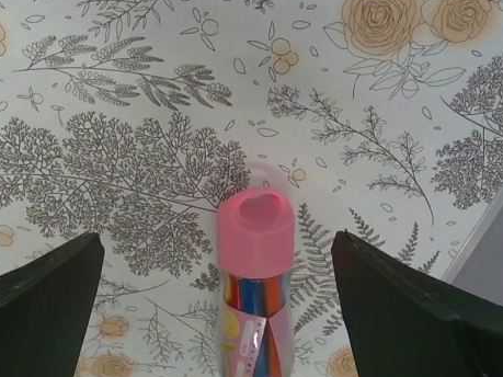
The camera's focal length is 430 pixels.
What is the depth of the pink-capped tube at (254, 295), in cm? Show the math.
Actual span ≈ 3.8 cm
Opposite edges: (221, 295), (289, 295)
Span in pixels = 289 - 221 = 68 px
Distance = focal length · actual span / span in pixels = 430 · 3.8 / 68 = 24.0 cm
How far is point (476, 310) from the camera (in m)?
0.080
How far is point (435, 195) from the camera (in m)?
0.255
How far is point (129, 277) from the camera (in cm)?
27.4
